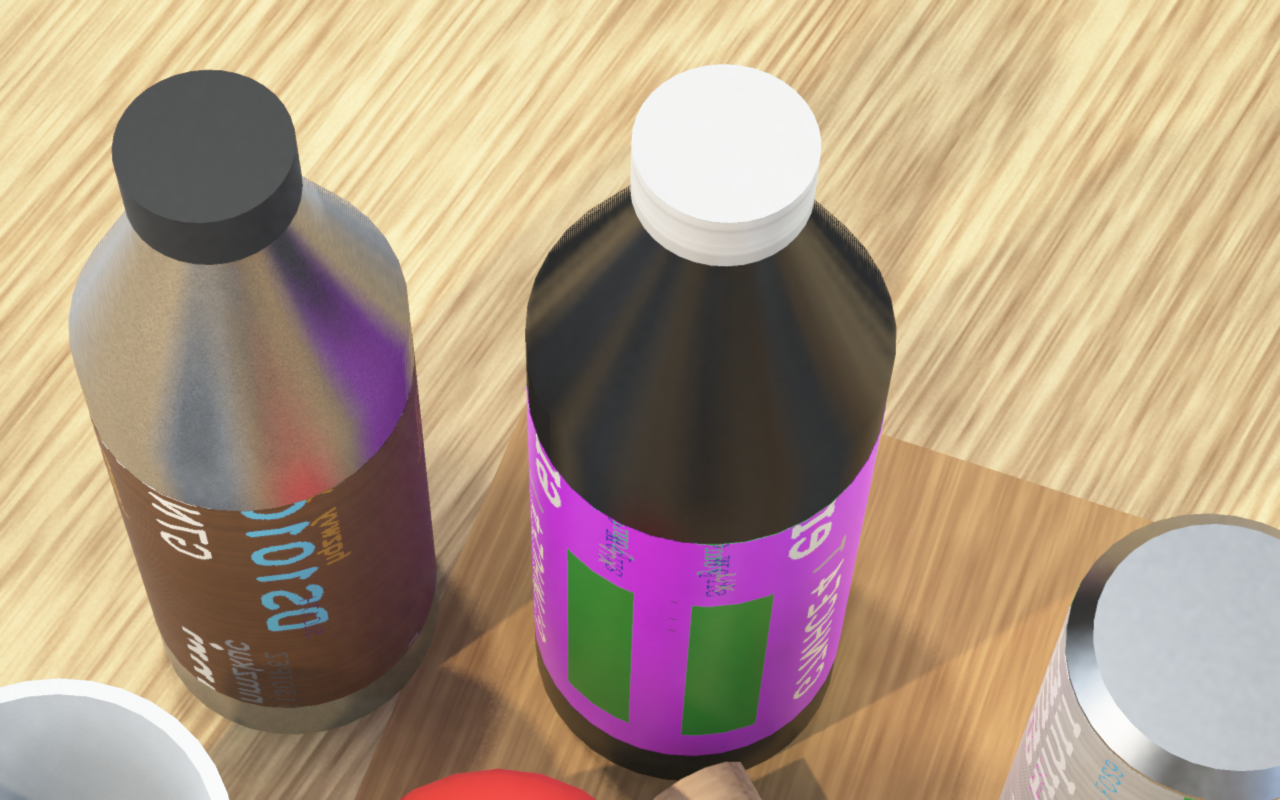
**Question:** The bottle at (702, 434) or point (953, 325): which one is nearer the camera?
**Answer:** the bottle at (702, 434)

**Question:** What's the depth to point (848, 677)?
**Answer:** 0.616 m

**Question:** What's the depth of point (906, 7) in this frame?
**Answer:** 0.702 m

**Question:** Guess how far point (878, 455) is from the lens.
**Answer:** 0.642 m

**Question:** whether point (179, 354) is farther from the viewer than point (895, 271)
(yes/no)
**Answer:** no

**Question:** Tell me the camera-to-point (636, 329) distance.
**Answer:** 0.471 m

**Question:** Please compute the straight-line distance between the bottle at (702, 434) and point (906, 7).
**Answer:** 0.253 m

